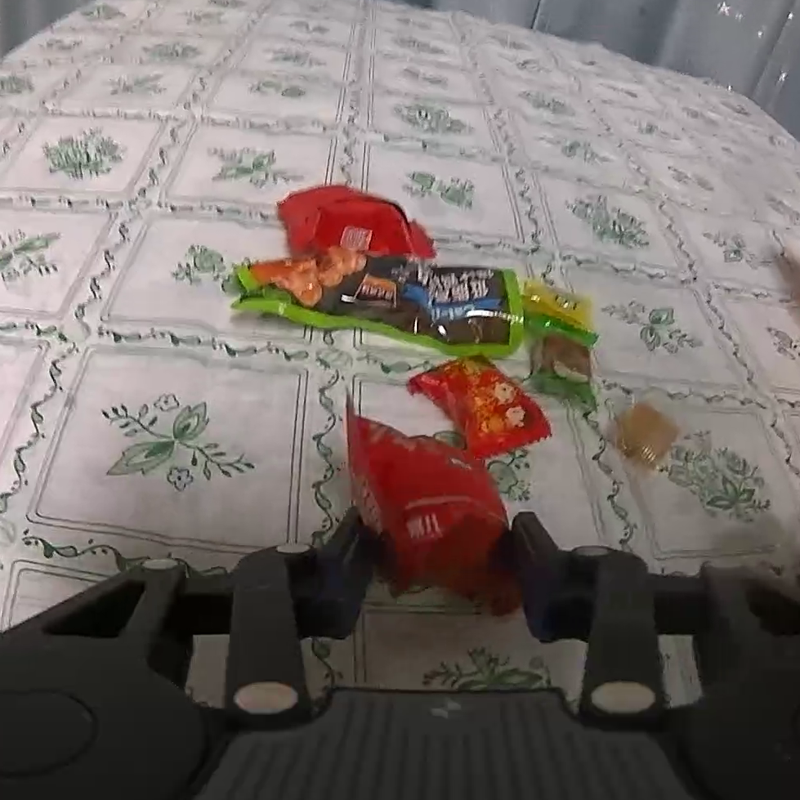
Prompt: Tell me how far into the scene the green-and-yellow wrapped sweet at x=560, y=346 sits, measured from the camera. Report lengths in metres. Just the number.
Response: 0.237

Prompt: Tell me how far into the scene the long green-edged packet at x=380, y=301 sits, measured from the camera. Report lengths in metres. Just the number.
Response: 0.226

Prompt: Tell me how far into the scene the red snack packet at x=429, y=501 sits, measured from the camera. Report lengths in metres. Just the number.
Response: 0.129

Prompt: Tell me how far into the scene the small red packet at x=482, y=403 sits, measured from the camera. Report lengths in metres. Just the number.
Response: 0.204

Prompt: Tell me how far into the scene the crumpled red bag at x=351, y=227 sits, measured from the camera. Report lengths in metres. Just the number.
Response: 0.252

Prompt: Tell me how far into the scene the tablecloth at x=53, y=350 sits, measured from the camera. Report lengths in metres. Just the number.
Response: 0.191

